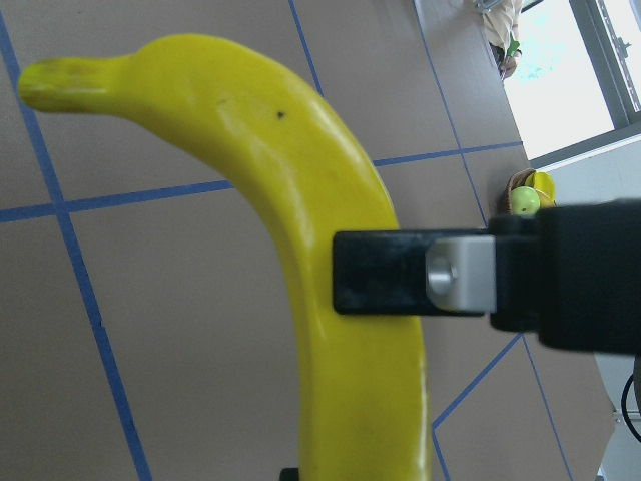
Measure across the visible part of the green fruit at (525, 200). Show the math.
True size ≈ 6.0 cm
Opposite edges: (511, 200), (539, 200)
Size in pixels = 539 - 511 = 28 px
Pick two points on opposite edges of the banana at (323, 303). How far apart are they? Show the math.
True size ≈ 15.4 cm
Opposite edges: (139, 51), (427, 444)
Size in pixels = sqrt((427 - 139)^2 + (444 - 51)^2) = 487 px
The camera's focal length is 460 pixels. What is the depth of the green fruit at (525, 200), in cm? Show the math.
Depth = focal length * true size / size in pixels = 460 * 6.0 / 28 = 98.6 cm
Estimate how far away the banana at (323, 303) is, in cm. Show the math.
Depth = focal length * true size / size in pixels = 460 * 15.4 / 487 = 14.5 cm
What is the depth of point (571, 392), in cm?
108.6
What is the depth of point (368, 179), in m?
0.145
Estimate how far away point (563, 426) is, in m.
1.007
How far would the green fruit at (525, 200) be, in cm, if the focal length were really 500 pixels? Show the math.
Depth = focal length * true size / size in pixels = 500 * 6.0 / 28 = 107.1 cm
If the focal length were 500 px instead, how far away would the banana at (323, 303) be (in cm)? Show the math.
Depth = focal length * true size / size in pixels = 500 * 15.4 / 487 = 15.8 cm
